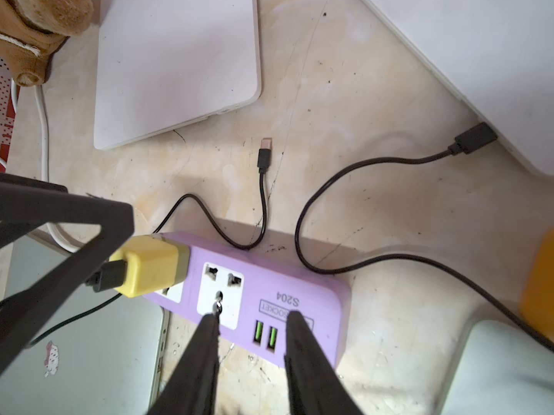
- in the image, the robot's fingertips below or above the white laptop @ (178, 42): below
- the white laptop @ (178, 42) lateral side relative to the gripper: left
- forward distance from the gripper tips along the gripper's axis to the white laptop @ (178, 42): 9 in
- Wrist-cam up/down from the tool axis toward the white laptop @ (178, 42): up
